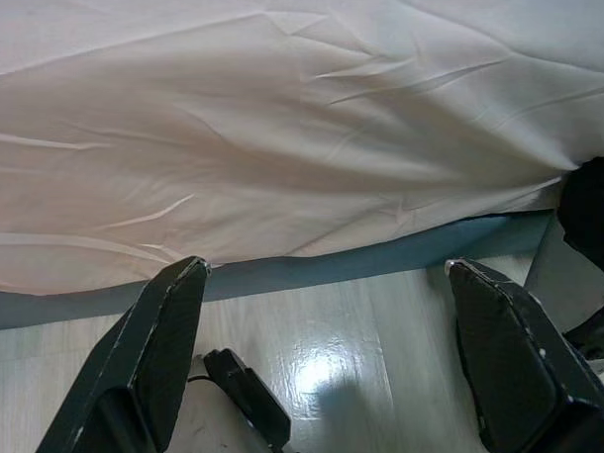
Query: How far away does the spot at (557, 421) sit from the point where this was shot?
Result: 6.7 centimeters
Query: Does the spot at (580, 136) sit beyond the 60 centimeters mark from the camera?
Result: No
Query: Checking: how far is the spot at (218, 329) from my camera right now?
Result: 56.0 centimeters
Query: What's the distance from my viewpoint to the spot at (370, 60)?
Result: 18.8 centimeters
Query: For this photo, is the spot at (107, 267) or the spot at (392, 10) closer to the camera?
Result: The spot at (392, 10)
